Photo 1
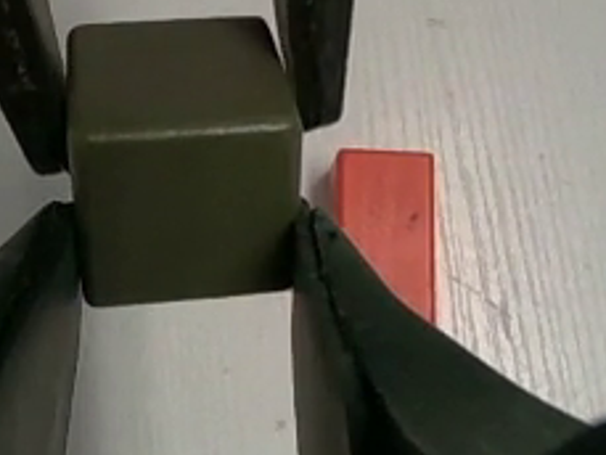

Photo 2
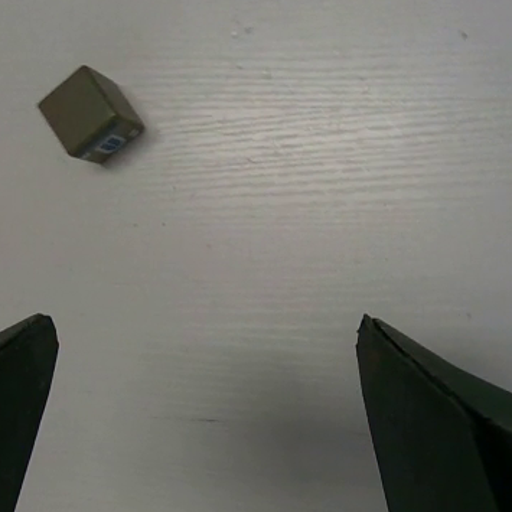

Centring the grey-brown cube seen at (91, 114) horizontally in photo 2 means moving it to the right.
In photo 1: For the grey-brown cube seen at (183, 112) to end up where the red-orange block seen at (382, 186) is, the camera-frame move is 2.0 in right, 0.9 in down and 7.2 in forward.
